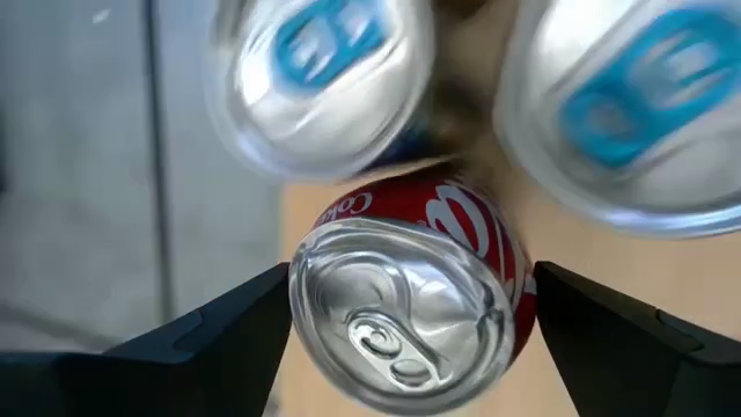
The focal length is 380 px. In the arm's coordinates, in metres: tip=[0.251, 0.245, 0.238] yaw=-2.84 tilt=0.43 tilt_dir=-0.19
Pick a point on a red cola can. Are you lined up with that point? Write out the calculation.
Red cola can: pixel (408, 289)
Where the gripper would land: (408, 277)
Gap right in the image ≈ 0.007 m
Gap up in the image ≈ 0.005 m (measured in the arm's xy plane; from this camera angle, the point appears below the landing spot)
Image right, in the arm's axes = (cos(yaw), sin(yaw)) = (cos(-2.84), sin(-2.84)) = (-0.955, -0.297)
Image up, in the arm's axes = (-sin(yaw), cos(yaw)) = (0.297, -0.955)
Move = gap right · image right + gap up · image up = 0.007 · (-0.955, -0.297) + 0.005 · (0.297, -0.955) = (-0.005, -0.007) m
Goal = tip + move = (0.251, 0.245) + (-0.005, -0.007) = (0.246, 0.238) m
Distance to move = √((-0.005)² + (-0.007)²) = 0.009 m
Lined up (within 0.02 m)? 0.009 < 0.02, so yes
